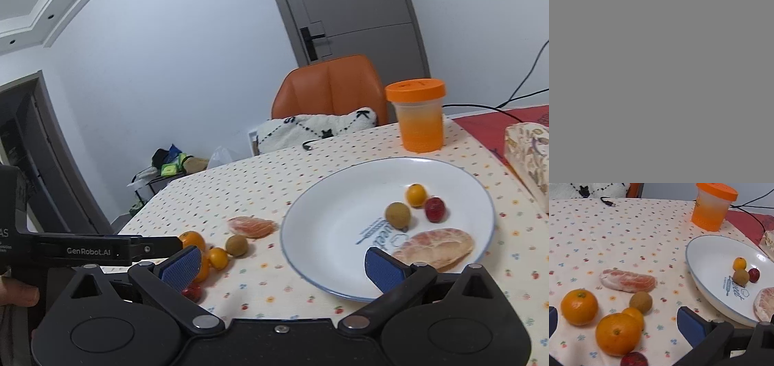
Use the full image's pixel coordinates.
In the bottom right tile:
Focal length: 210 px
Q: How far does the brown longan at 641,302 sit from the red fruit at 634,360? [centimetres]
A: Approx. 7.3 cm
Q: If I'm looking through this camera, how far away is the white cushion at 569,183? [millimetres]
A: Approx. 703 mm
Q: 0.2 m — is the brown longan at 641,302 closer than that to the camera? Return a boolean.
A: False
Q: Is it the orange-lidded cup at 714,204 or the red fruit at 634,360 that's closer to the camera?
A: The red fruit
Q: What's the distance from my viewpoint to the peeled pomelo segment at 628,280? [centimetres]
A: Approx. 25.7 cm
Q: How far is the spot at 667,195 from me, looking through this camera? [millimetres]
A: Approx. 1589 mm
